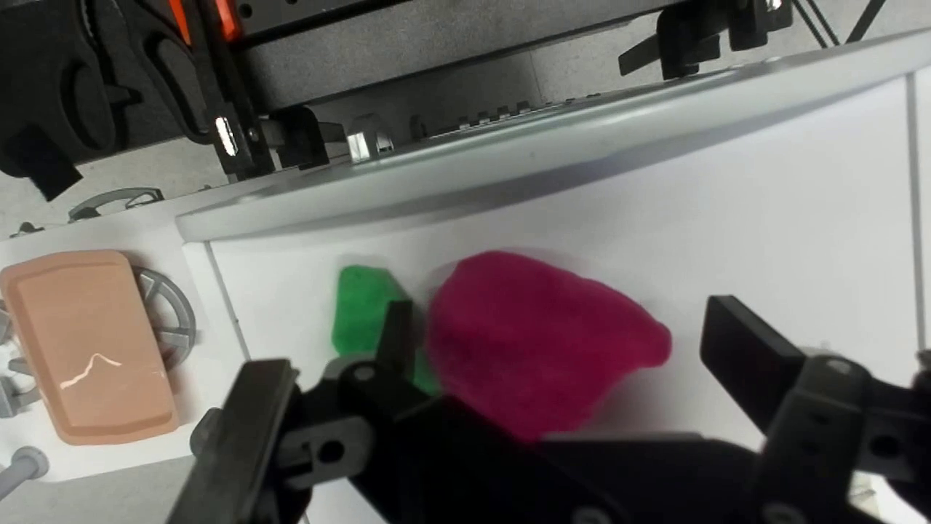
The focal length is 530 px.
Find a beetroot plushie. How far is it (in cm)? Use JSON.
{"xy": [538, 342], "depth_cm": 14.6}
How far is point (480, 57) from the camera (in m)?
0.30
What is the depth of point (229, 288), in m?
0.19
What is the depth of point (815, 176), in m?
0.17
